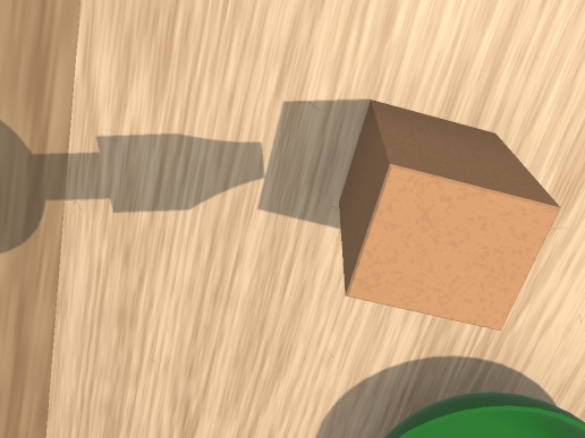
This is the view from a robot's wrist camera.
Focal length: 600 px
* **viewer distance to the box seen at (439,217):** 19.8 centimetres
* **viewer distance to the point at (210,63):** 26.4 centimetres
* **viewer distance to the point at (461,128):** 26.2 centimetres
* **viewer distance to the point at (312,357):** 33.0 centimetres
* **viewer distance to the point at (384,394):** 34.0 centimetres
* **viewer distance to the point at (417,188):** 19.4 centimetres
